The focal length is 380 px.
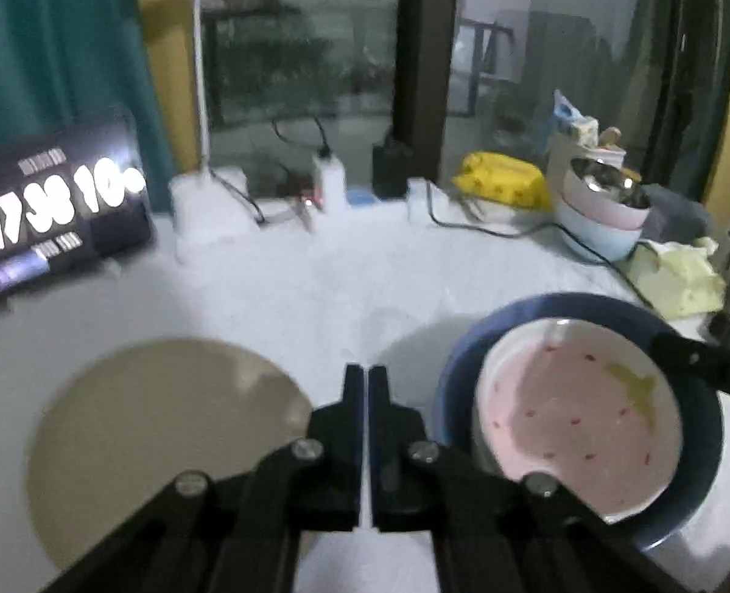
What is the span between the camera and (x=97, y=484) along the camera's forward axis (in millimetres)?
165

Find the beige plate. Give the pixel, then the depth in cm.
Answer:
[154,439], 20.9 cm

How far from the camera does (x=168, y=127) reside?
37.1cm

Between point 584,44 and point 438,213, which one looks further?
point 584,44

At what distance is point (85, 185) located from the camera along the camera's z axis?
0.323m

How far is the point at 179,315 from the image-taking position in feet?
1.036

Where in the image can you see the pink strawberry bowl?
[575,420]

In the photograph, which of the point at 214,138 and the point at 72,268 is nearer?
the point at 72,268

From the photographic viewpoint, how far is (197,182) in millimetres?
384

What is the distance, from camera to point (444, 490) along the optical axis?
0.224 feet

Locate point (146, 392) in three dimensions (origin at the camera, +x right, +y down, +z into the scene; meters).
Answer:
(-0.156, 0.070, 0.229)

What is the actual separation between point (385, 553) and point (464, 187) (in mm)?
437

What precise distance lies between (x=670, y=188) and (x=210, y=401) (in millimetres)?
1322

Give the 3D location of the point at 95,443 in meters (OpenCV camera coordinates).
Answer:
(-0.178, 0.099, 0.186)

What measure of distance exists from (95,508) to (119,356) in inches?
4.42

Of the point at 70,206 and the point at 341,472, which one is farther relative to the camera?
the point at 70,206

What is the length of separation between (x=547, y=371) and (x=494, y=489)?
0.504 ft

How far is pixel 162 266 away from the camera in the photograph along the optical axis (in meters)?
0.371

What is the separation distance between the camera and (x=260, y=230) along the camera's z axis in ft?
1.432
